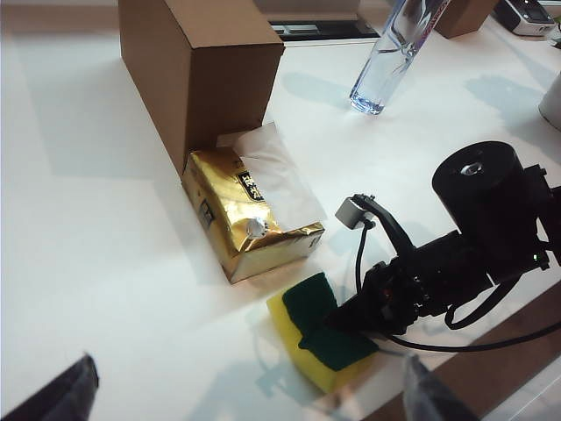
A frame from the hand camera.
- depth at the tissue pack at <250, 243> (inches): 14.6
- the sponge at <330, 355> side-to-side offset from the fingertips (inches; count right as positive): 1.8
- forward gap from the jaw tips along the approach axis to the sponge at <330, 355> (inches): 7.5
